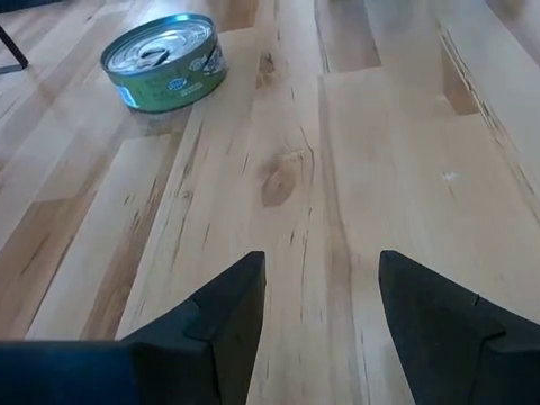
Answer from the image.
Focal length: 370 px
Point column 218, row 295 has a depth from the camera of 7.5 centimeters.
Point column 244, row 266 has a depth from the camera of 9.3 centimeters.
Point column 320, row 213 has a depth from the camera of 17.1 centimeters.
Point column 93, row 290 has a depth from the camera of 17.2 centimeters.
Point column 384, row 352 has a depth from the camera of 12.3 centimeters.
Point column 199, row 224 has a depth from the camera of 18.4 centimeters.
